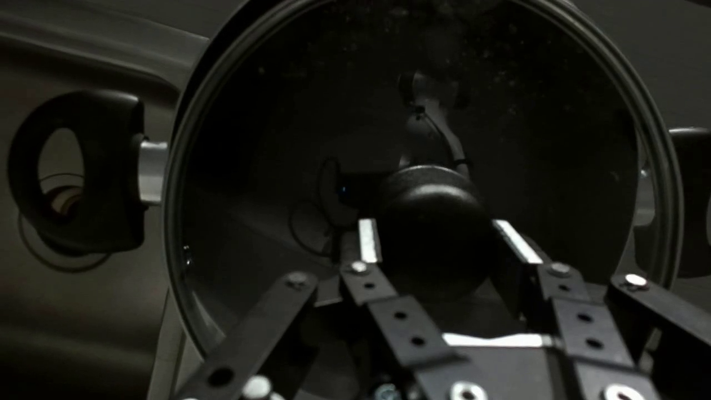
**Would you say pixel (64, 83) is behind pixel (448, 28), depth-wise, from the camera's view?**
Yes.

**how far past pixel (98, 144) is pixel (63, 20), depth-wise
In mm, please.**
About 96 millimetres.

**How far is pixel (654, 364) from me, looking through this camera? In mm, please.**
About 118 millimetres.

**how far away is pixel (637, 221) from the camera in this shot
In mm, please.**
About 213 millimetres.

**i need the depth for pixel (255, 301)
In mm, please.**
About 220 millimetres.

**Not the pixel distance, the real one: how far is pixel (448, 28) from pixel (255, 301)? In mm, please.**
About 171 millimetres.

**In the actual world, pixel (654, 364) is how far from pixel (63, 20)? In mm, please.**
About 384 millimetres.

